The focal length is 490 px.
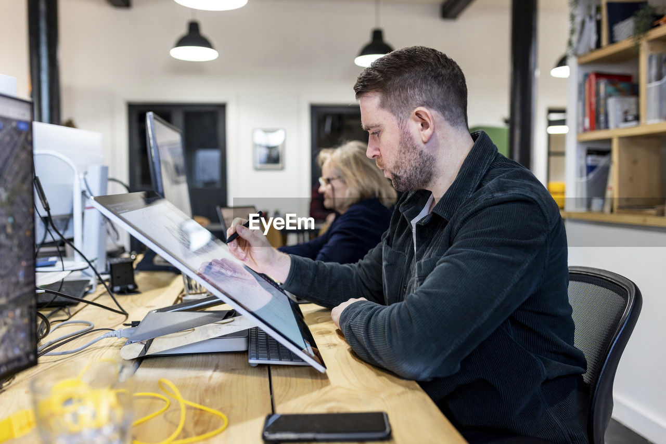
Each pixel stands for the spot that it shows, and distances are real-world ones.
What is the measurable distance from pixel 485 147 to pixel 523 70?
357 cm

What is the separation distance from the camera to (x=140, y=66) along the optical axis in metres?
5.45

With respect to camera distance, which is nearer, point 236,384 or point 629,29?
point 236,384

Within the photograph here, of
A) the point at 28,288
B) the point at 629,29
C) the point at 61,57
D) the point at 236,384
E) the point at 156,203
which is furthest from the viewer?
the point at 61,57

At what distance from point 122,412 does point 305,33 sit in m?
5.72

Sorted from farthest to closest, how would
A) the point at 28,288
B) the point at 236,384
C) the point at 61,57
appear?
the point at 61,57
the point at 236,384
the point at 28,288

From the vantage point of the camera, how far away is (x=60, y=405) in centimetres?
49

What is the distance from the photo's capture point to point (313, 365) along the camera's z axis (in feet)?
2.50

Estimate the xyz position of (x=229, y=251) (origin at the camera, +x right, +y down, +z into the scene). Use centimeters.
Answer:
(-23, 7, 112)

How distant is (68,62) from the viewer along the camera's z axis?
5352 mm

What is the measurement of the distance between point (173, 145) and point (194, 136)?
13.2 feet

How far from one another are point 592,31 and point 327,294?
1952mm

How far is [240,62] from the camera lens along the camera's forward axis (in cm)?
559

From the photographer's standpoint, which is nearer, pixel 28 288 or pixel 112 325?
pixel 28 288

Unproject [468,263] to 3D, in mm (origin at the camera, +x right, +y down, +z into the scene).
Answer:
(211, 65, 769)

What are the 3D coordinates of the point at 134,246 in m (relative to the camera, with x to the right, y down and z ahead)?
(-1.20, 0.15, 2.99)

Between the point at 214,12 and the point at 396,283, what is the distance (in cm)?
525

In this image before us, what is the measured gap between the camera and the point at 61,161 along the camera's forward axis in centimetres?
158

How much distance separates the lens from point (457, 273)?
764 mm

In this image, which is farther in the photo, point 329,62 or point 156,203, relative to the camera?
point 329,62

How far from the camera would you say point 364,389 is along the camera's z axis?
2.42ft

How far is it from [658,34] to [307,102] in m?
4.14

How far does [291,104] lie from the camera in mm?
5703
